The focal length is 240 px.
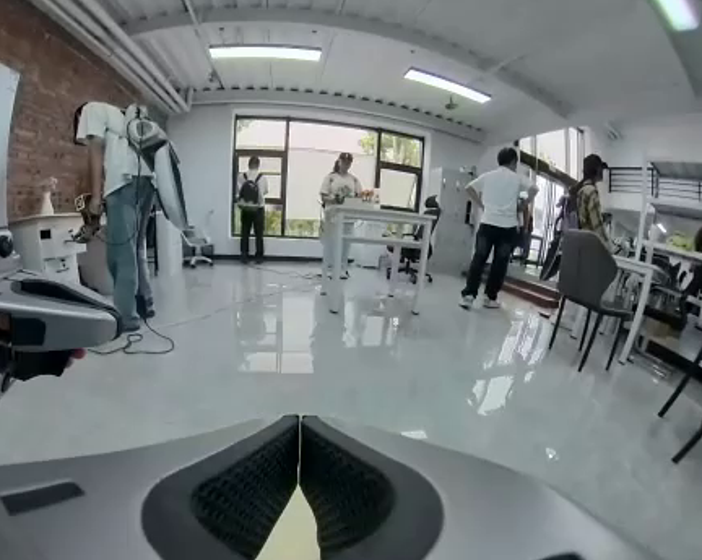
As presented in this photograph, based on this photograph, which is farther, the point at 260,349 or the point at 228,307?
the point at 228,307

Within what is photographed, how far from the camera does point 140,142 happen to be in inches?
38.25

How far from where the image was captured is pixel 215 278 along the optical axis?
8.328 feet

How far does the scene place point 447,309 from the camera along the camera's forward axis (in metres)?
2.32

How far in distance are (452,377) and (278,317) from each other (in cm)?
115.1

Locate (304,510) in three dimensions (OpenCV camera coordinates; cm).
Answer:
(-8.9, 56.3, 44.7)

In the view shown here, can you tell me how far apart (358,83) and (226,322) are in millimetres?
3925

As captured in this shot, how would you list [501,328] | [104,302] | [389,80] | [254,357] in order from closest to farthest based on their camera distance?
[104,302] → [254,357] → [501,328] → [389,80]

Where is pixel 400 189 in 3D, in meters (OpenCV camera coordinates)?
(0.989, -1.764, 4.732)

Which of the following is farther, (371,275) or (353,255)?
(353,255)

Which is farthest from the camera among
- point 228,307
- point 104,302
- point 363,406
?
point 228,307

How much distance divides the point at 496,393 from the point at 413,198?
439.9 centimetres

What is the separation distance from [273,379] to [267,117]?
14.771 ft

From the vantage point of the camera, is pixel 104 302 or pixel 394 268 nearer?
pixel 104 302

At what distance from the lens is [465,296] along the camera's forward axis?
2.48 meters

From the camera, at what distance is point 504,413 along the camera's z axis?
35.18 inches

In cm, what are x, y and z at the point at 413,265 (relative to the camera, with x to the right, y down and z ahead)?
(92.6, -22.0, 366.4)

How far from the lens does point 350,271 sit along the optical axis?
372.7 cm

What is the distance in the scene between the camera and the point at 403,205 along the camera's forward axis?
481.2cm

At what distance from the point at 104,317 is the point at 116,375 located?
1074 mm

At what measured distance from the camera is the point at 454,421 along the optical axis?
0.84 metres

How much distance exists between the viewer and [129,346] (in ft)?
3.06

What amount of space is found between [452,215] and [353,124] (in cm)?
242.1
